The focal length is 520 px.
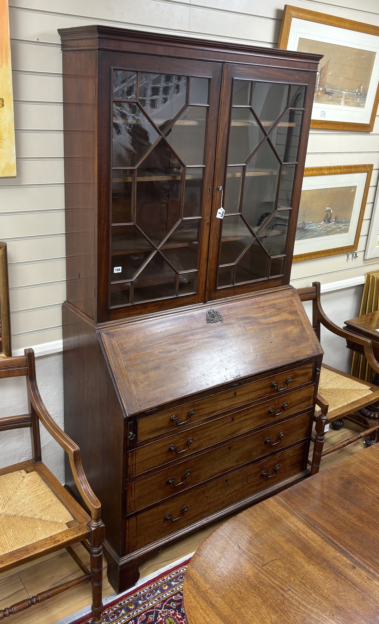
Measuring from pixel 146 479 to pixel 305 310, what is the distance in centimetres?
143

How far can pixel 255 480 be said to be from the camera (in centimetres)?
267

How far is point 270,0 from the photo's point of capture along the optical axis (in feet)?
8.66

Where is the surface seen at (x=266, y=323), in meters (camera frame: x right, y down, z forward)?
(0.39, 0.06, 2.59)

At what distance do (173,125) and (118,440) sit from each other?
1269mm

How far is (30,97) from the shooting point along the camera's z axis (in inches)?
81.0

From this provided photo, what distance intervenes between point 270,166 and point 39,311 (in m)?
1.27

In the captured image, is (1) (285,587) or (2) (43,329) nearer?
(1) (285,587)

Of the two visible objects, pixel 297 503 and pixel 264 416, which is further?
pixel 264 416

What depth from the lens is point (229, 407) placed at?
2.39 m

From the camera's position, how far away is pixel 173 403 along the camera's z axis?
215cm

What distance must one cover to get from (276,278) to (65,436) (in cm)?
135

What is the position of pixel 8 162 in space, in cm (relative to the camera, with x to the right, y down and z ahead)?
(-72, -59, 204)

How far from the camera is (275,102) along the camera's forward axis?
2328mm

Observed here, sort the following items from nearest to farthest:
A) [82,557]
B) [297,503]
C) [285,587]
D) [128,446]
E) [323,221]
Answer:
1. [285,587]
2. [297,503]
3. [128,446]
4. [82,557]
5. [323,221]

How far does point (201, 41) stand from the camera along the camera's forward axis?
1.96 meters

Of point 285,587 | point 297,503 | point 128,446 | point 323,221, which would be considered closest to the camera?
point 285,587

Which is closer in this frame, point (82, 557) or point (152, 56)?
point (152, 56)

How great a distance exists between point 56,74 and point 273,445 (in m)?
2.01

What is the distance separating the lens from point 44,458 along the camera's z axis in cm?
263

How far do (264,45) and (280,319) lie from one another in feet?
4.73

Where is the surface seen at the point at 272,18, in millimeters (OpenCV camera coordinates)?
(431, -1530, 2688)

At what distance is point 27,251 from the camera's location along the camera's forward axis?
88.3 inches
